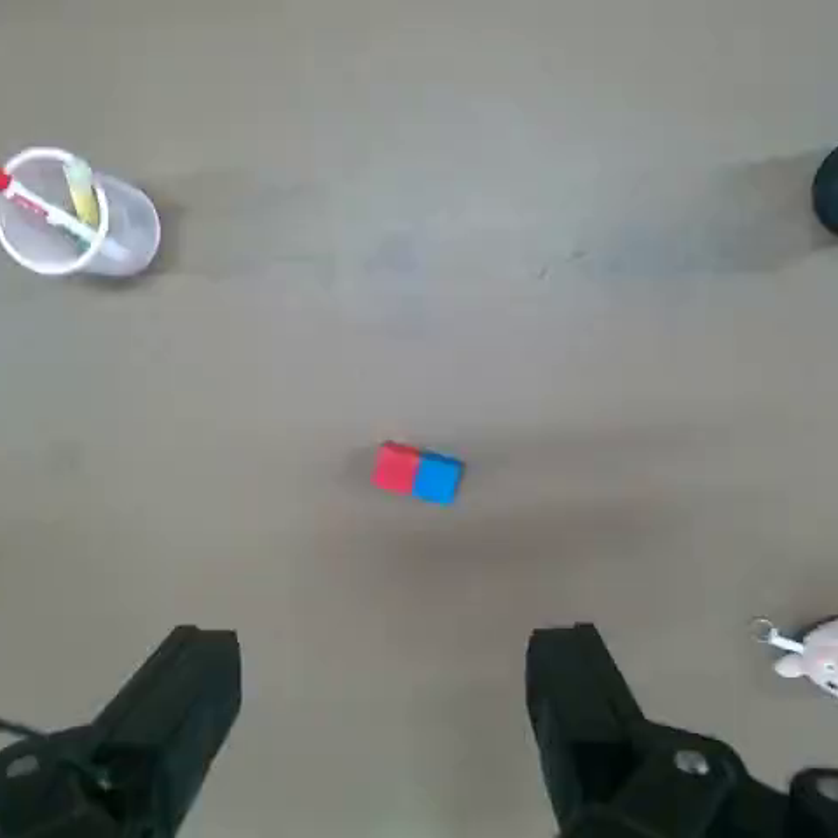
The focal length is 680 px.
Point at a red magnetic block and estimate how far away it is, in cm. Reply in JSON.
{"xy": [397, 461], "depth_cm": 57.6}
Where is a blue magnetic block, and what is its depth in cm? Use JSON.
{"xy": [439, 472], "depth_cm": 57.6}
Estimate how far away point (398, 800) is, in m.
0.67
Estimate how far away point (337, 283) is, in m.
0.59
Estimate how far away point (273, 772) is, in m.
0.67
